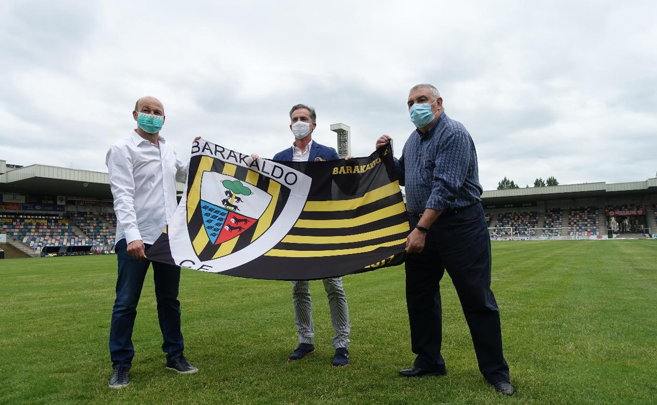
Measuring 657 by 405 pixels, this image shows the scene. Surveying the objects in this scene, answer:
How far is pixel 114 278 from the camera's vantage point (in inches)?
491

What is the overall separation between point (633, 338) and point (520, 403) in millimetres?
2833

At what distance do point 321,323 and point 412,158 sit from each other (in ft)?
9.75

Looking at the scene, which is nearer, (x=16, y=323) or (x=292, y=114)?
(x=292, y=114)

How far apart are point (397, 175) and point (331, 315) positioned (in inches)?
59.9

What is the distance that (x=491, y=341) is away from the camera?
321 cm

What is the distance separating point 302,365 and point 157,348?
182 cm

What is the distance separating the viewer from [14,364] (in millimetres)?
4032

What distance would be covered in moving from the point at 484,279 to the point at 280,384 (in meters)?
1.81

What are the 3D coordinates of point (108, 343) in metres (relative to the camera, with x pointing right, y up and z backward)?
(-2.55, -1.63, -4.83)

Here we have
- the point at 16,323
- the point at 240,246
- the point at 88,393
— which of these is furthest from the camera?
the point at 16,323

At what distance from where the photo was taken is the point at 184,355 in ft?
14.0

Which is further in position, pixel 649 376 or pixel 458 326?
pixel 458 326

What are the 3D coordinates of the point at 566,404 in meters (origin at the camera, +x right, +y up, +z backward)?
(1.61, -1.37, -2.83)

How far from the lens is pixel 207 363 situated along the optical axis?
3.99 meters

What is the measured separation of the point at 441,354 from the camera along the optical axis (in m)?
4.10

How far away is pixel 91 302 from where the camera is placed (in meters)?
8.08

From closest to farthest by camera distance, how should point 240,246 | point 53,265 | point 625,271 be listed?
point 240,246 < point 625,271 < point 53,265

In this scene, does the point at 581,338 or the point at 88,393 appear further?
the point at 581,338

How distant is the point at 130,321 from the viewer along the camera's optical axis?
3616 mm

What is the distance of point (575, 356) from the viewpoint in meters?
4.02

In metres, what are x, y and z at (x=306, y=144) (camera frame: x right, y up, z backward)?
(-0.23, 0.62, -4.45)

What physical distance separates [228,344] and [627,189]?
61934 mm
